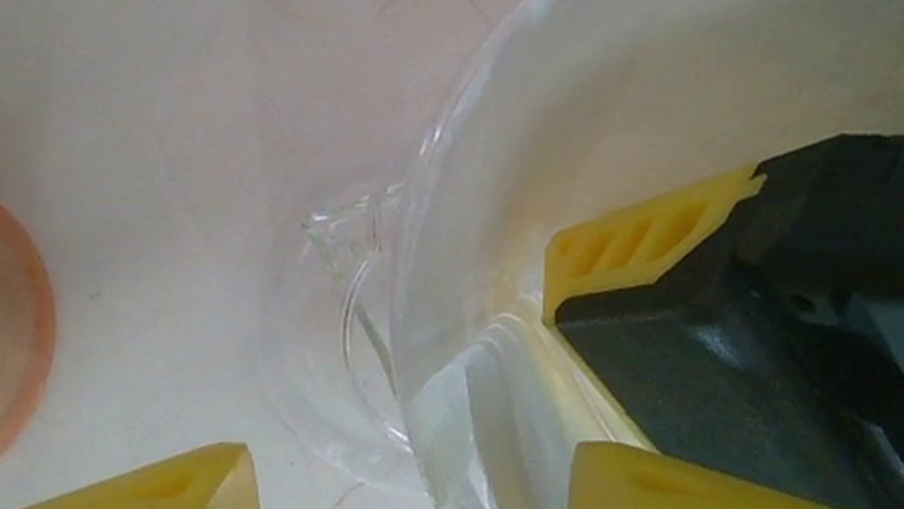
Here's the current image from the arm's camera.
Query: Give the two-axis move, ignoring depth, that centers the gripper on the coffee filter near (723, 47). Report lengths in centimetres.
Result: Right: 5.2 cm and up: 3.6 cm
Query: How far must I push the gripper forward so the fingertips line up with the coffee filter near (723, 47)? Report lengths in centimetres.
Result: Approx. 6.1 cm
